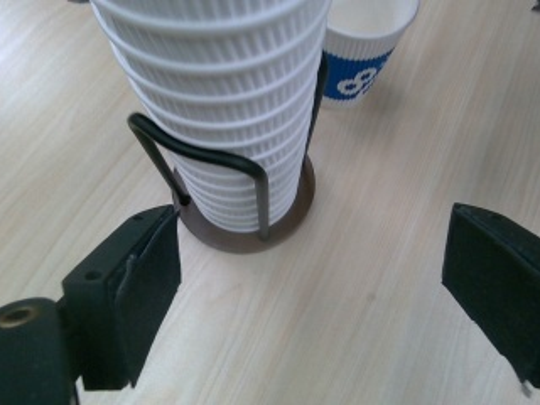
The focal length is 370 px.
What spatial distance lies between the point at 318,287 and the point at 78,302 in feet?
0.693

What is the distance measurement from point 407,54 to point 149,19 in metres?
0.308

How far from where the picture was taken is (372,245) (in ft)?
0.894

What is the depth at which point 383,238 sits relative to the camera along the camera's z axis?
27.5 centimetres

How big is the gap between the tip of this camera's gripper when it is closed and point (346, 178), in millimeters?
188

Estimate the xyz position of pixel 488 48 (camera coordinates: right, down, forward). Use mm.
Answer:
(212, -150, 347)

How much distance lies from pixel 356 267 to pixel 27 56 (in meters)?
0.336

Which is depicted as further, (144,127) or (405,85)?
(405,85)

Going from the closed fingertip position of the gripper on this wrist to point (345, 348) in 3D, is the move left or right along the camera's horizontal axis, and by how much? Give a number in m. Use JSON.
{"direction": "right", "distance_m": 0.039}

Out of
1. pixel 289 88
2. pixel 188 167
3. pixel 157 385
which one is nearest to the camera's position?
pixel 289 88

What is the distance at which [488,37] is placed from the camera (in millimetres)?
352

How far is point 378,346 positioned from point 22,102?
342 mm

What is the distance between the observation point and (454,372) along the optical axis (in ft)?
0.793

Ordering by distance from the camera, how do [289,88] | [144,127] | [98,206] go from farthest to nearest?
1. [98,206]
2. [144,127]
3. [289,88]

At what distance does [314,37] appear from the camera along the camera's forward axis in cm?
12.0

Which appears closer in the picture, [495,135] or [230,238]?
[230,238]

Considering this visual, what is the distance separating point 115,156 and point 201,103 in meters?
0.200

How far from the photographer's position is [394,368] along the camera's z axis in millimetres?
242

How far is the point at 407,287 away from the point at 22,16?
0.414 meters

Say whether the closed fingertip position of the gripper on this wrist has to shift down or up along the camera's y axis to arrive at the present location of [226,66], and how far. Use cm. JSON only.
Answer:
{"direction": "up", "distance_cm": 4.7}

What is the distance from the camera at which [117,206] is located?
27.9cm

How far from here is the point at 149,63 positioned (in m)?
0.110

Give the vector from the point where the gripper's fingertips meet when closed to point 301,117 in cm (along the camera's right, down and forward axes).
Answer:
(0.2, -4.5, 4.6)

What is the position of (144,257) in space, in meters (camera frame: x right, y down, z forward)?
(-0.026, 0.012, 0.077)

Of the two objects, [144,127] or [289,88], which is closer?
[289,88]

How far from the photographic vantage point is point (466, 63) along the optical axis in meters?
0.340

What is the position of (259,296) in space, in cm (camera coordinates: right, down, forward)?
(-0.8, 6.6, 25.8)
